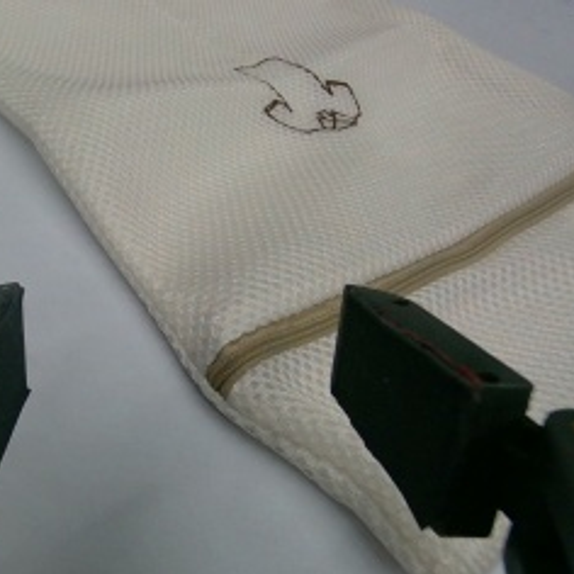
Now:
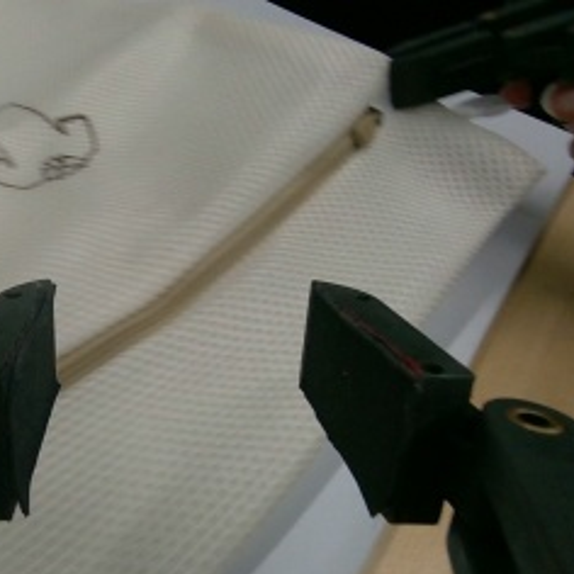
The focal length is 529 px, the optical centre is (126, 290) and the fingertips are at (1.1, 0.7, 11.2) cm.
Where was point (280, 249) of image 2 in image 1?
[562, 229]
